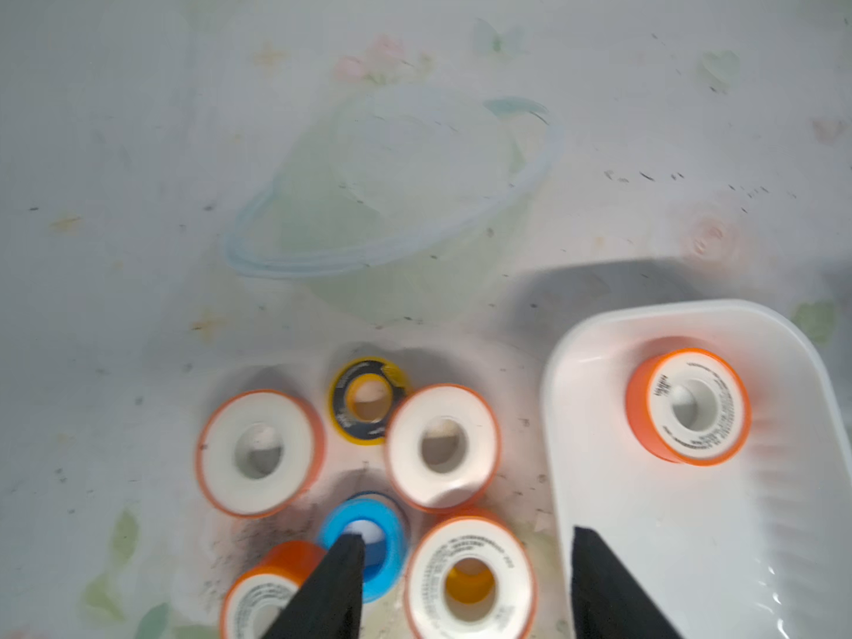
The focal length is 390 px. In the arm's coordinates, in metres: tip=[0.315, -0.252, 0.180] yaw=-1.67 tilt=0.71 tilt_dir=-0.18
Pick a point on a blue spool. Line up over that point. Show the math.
Blue spool: pixel (371, 511)
Going straight down, the gripper lands at: (450, 460)
Error right in the picture ≈ -0.049 m
Error up in the picture ≈ -0.027 m
Picture right, in the arm's axes = (cos(yaw), sin(yaw)) = (cos(-1.67), sin(-1.67)) = (-0.099, -0.995)
Picture up, in the arm's axes = (-sin(yaw), cos(yaw)) = (0.995, -0.099)
Move = error right × picture right + error up × picture up = -0.049 × (-0.099, -0.995) + (-0.027) × (0.995, -0.099) = (-0.022, 0.051) m
Goal = tip + move = (0.315, -0.252) + (-0.022, 0.051) = (0.293, -0.201) m
Length of the move = √((-0.022)² + 0.051²) = 0.056 m
Lined up before moving (within 0.02 m)? 0.056 ≥ 0.02, so no
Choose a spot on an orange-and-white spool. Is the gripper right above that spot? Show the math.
Orange-and-white spool: pixel (686, 394)
Going straight down, the gripper lands at: (450, 460)
Error right in the picture ≈ 0.148 m
Error up in the picture ≈ 0.036 m
Picture right, in the arm's axes = (cos(yaw), sin(yaw)) = (cos(-1.67), sin(-1.67)) = (-0.099, -0.995)
Picture up, in the arm's axes = (-sin(yaw), cos(yaw)) = (0.995, -0.099)
Move = error right × picture right + error up × picture up = 0.148 × (-0.099, -0.995) + 0.036 × (0.995, -0.099) = (0.021, -0.151) m
Goal = tip + move = (0.315, -0.252) + (0.021, -0.151) = (0.336, -0.403) m
Length of the move = √(0.021² + (-0.151)²) = 0.152 m
Lined up (within 0.02 m)? 0.152 ≥ 0.02, so no
